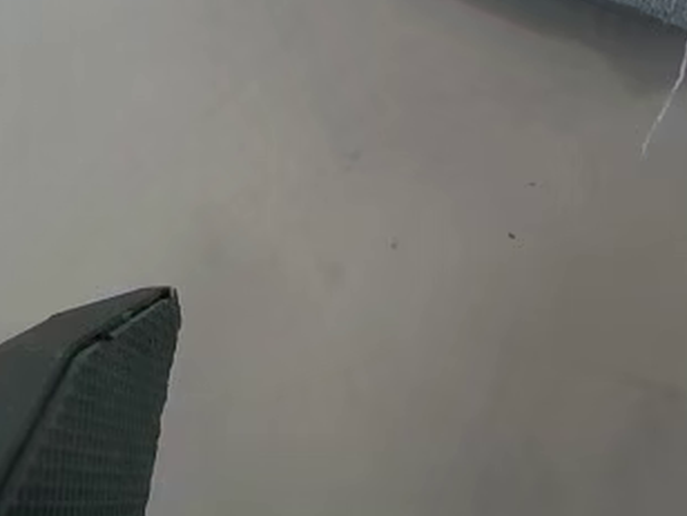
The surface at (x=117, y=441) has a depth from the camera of 3 in.
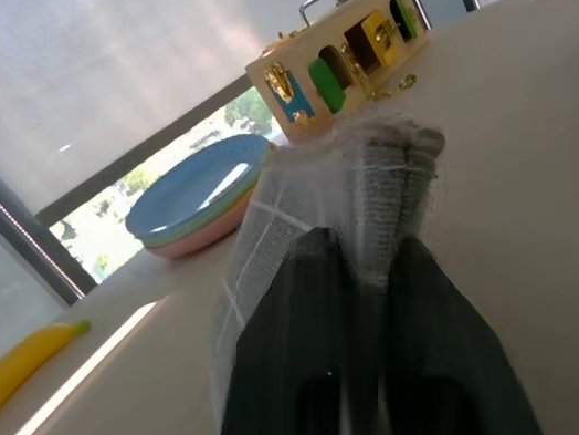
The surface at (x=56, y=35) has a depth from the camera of 32 in.
